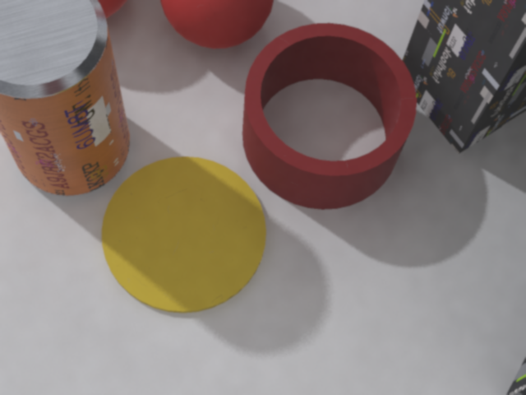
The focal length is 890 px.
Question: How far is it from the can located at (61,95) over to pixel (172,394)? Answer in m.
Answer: 0.167 m

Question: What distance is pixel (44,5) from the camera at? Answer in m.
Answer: 0.403 m

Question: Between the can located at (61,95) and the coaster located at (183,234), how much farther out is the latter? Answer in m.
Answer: 0.096 m

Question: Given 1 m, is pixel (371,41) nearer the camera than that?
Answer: Yes

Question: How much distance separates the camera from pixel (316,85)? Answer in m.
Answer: 0.534 m

